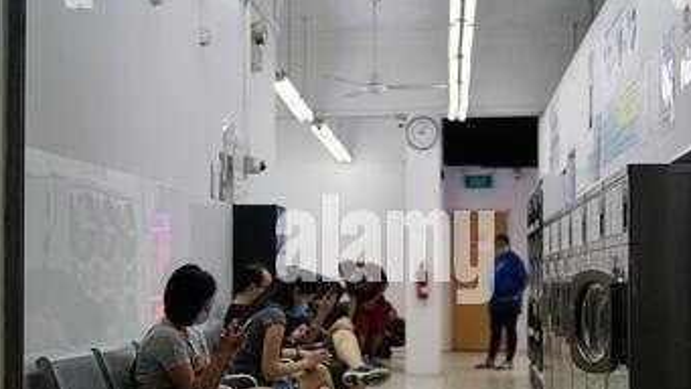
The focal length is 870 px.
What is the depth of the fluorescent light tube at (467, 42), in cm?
719.1
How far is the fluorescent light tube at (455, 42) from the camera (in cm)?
705.5
